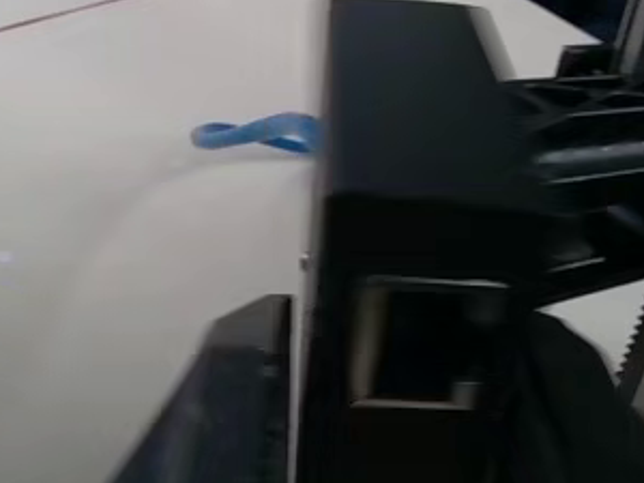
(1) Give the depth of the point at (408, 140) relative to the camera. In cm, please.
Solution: Looks like 8.1cm.
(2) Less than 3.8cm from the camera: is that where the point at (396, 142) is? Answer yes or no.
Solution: No
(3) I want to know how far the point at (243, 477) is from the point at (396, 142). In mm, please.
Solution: Estimated: 34mm.
